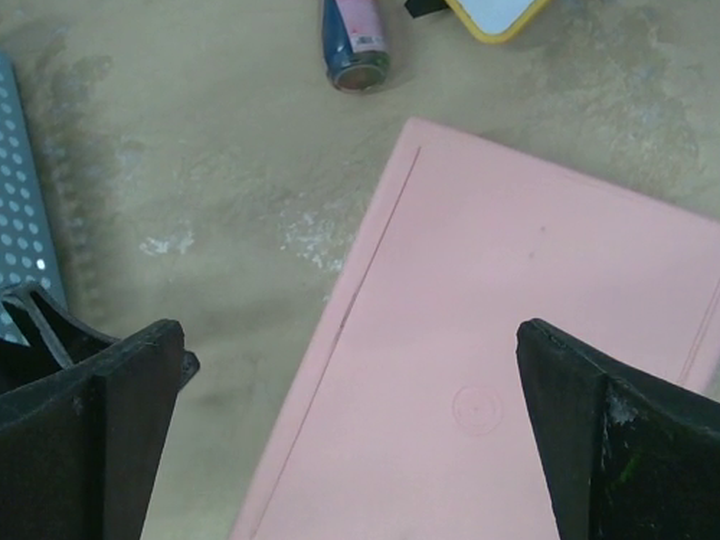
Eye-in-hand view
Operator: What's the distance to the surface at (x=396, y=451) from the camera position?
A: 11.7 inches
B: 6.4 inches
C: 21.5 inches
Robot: A
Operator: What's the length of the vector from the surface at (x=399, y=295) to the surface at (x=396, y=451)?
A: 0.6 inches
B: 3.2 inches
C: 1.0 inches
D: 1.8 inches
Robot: B
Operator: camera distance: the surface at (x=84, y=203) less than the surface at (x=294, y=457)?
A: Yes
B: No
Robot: B
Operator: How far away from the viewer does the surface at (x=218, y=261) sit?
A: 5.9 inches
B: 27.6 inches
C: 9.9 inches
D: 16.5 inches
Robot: D
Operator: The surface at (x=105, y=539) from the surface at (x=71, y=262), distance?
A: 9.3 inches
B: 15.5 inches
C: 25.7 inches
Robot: B
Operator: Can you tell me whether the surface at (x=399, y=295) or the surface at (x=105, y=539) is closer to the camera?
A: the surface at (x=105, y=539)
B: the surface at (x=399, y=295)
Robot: A
